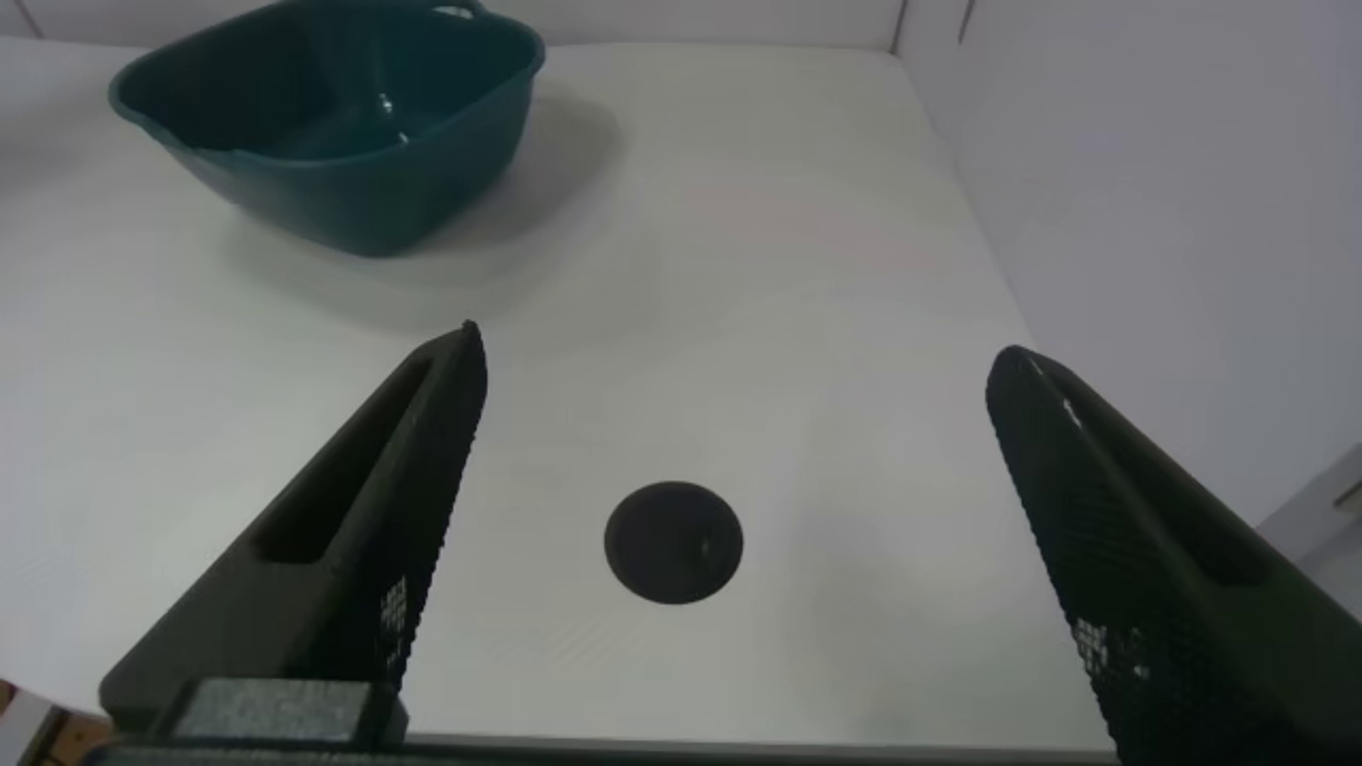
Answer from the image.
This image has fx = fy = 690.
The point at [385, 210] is 0.042 m above the table.
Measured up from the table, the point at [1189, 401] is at 0.059 m.
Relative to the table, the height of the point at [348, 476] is 0.176 m.
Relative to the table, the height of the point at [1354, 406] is 0.106 m.
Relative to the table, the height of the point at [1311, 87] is 0.161 m.
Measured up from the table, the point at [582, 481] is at 0.000 m.
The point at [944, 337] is 0.000 m above the table.
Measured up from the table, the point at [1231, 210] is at 0.119 m.
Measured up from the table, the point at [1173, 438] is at 0.044 m.
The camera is 0.251 m above the table.
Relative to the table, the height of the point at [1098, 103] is 0.109 m.
